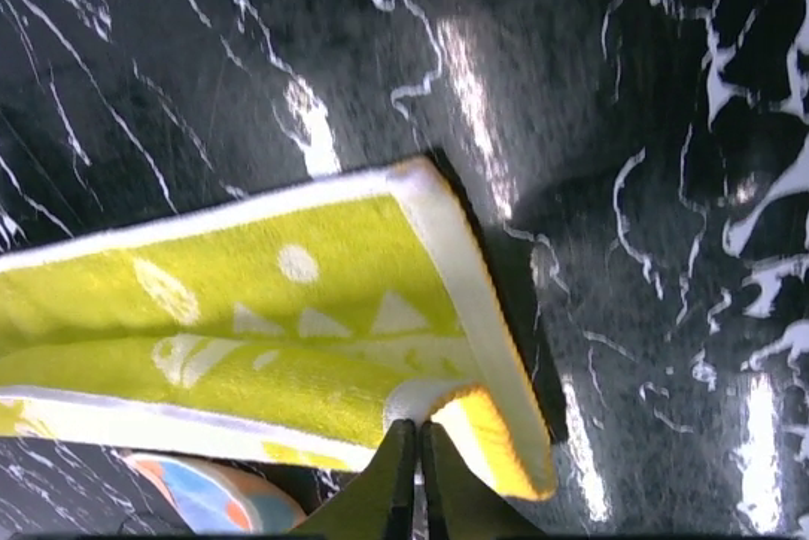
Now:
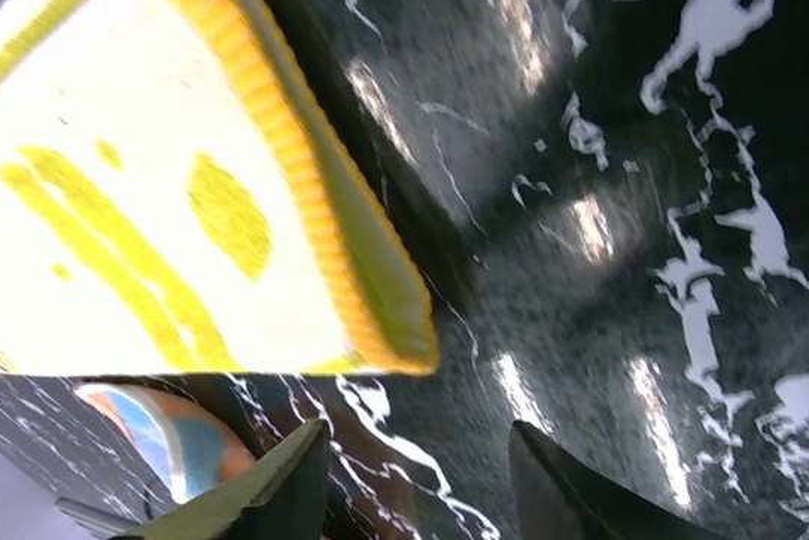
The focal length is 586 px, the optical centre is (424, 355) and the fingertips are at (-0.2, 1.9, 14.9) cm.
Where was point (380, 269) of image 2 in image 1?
[524, 440]
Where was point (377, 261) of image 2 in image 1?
[523, 436]
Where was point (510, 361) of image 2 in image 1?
[599, 483]
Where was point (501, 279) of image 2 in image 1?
[611, 436]
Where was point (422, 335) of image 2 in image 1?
[544, 470]
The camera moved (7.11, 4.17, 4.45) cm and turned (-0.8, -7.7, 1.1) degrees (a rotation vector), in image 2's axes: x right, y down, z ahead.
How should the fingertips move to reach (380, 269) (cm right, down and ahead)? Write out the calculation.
Match in image 1: (524, 440)
Lens distortion: small
With the camera's turn undone = (524, 440) rotated by (0.8, 7.7, -1.1) degrees = (609, 432)
Disparity in x = 609 - 380 = 229 px
Pixels from centre = 609 - 424 = 185 px
Depth = (focal length * move right - pixels from centre * move ahead) / disparity = (586 * 7.11 - 185 * 4.45) / 229 = (4166.46 - 823.25) / 229 = 3343.21 / 229 = 14.6 cm
Right of the camera = (x - centre x) * depth / focal length = (380 - 424) * 14.6 / 586 = -1.1 cm
Down from the camera = (y - centre y) * depth / focal length = (269 - 355) * 14.6 / 586 = -2.1 cm
From the fingertips = (right, down, depth) - fingertips = (-1.1, -2.1, 14.6) - (-0.2, 1.9, 14.9) = (-0.9, -4.0, -0.3) cm
Between the fingers? no
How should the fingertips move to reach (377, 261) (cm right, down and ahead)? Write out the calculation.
Match in image 1: (523, 436)
Lens distortion: small
With the camera's turn undone = (523, 436) rotated by (0.8, 7.7, -1.1) degrees = (608, 427)
Disparity in x = 608 - 377 = 231 px
Pixels from centre = 608 - 424 = 184 px
Depth = (focal length * move right - pixels from centre * move ahead) / disparity = (586 * 7.11 - 184 * 4.45) / 231 = (4166.46 - 818.8) / 231 = 3347.66 / 231 = 14.5 cm
Right of the camera = (x - centre x) * depth / focal length = (377 - 424) * 14.5 / 586 = -1.2 cm
Down from the camera = (y - centre y) * depth / focal length = (261 - 355) * 14.5 / 586 = -2.3 cm
From the fingertips = (right, down, depth) - fingertips = (-1.2, -2.3, 14.5) - (-0.2, 1.9, 14.9) = (-1.0, -4.2, -0.4) cm
Between the fingers? no
